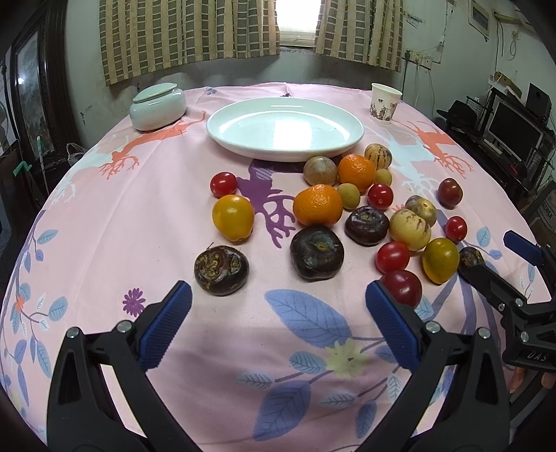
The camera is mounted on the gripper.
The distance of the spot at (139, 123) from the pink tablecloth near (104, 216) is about 10.4 inches.
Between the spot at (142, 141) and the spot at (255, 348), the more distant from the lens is the spot at (142, 141).
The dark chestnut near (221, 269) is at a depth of 5.9 inches.
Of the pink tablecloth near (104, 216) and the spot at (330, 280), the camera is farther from the pink tablecloth near (104, 216).
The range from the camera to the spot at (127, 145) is 13.2 inches.
